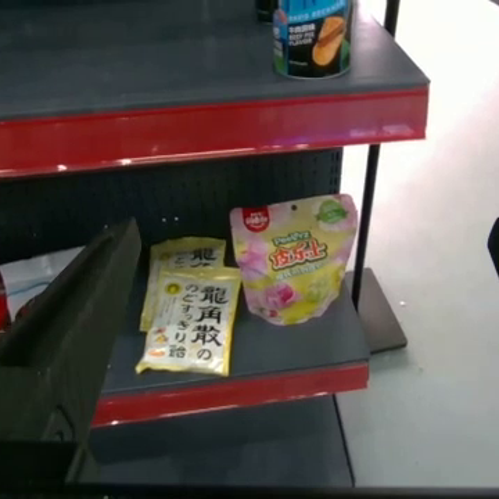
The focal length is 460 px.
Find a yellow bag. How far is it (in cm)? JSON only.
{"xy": [187, 305], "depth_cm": 71.9}
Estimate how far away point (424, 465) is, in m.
1.068
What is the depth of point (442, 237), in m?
1.579
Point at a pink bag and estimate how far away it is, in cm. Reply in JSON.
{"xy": [293, 257], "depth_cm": 64.4}
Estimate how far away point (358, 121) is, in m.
0.365
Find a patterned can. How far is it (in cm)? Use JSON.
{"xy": [312, 33], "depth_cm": 34.5}
